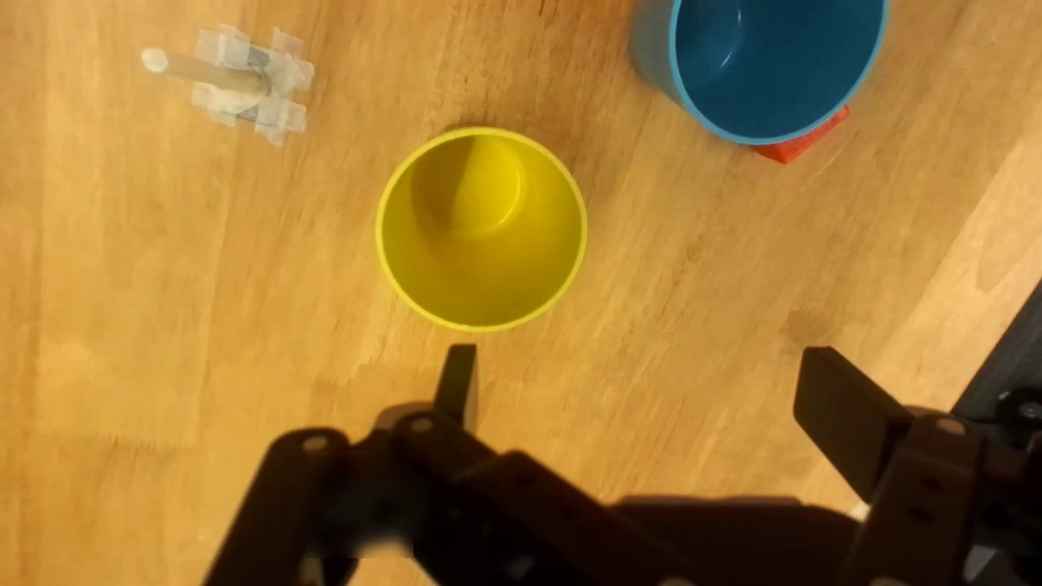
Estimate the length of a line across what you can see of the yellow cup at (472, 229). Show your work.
True size: about 7.8 cm
Opposite edges: (376, 229), (586, 229)
Size in the image = 586 - 376 = 210 px
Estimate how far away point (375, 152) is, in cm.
28.4
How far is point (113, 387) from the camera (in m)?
0.32
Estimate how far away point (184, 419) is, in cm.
32.9
